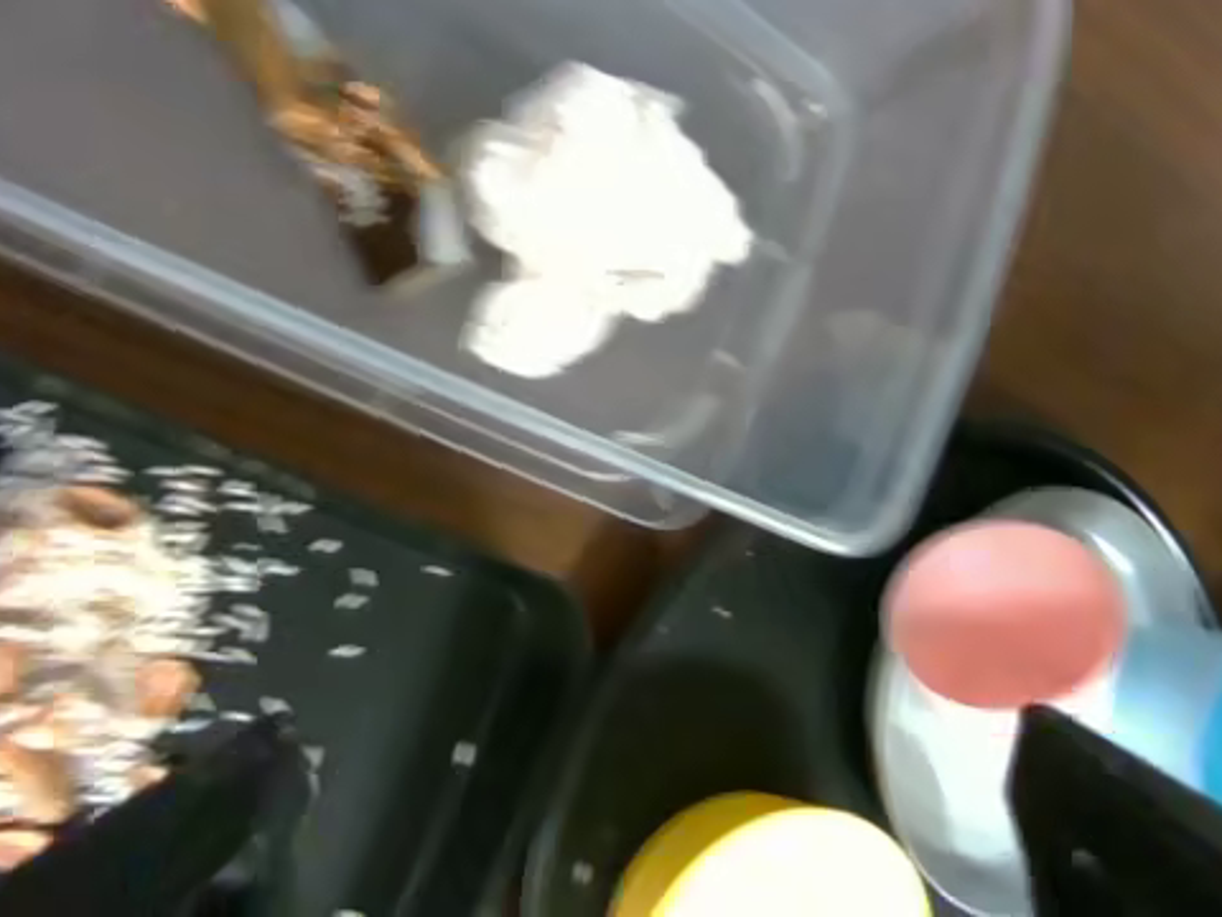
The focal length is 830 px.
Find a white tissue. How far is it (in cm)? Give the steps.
Position in the image: (602, 207)
Edges: (519, 101), (624, 319)
Size in pixels = √((624 - 519)² + (319 - 101)²) = 242 px
Actual size ≈ 7.2 cm
Depth = focal length · actual size / size in pixels = 830 · 7.2 / 242 = 24.7 cm
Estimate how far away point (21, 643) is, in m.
0.218
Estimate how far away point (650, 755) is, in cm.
30.5
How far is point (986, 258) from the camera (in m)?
0.232
